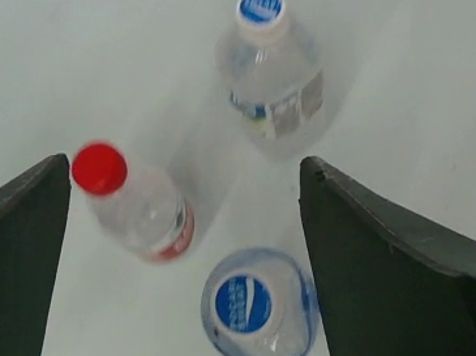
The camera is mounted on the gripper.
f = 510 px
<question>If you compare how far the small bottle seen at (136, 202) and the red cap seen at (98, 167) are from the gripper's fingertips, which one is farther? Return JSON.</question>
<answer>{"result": "small bottle"}</answer>
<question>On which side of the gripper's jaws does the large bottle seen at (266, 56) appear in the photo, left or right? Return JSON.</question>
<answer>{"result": "right"}</answer>
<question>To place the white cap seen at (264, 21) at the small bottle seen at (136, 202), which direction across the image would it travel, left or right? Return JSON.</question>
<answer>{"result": "left"}</answer>
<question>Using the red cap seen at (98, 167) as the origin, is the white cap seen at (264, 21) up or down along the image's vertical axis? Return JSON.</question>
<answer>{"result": "up"}</answer>
